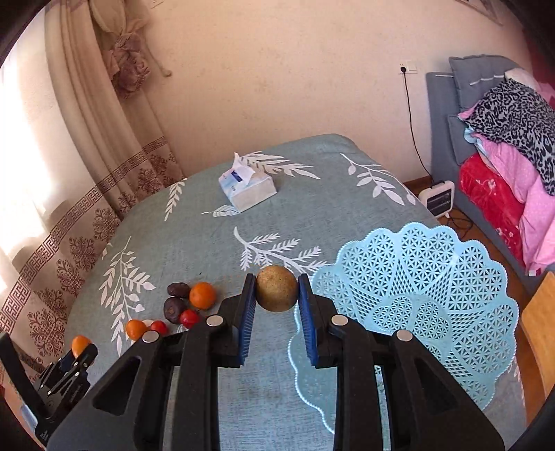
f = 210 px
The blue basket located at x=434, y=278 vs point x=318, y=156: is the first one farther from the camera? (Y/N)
N
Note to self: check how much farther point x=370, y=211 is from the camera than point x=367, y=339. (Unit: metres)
0.25 m
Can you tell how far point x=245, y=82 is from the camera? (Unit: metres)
0.95 m
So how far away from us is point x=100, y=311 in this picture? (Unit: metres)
0.33 m
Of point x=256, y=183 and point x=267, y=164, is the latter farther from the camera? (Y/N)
Y
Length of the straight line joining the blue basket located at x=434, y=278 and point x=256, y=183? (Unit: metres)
0.35 m
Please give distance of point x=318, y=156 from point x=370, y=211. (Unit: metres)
0.25 m
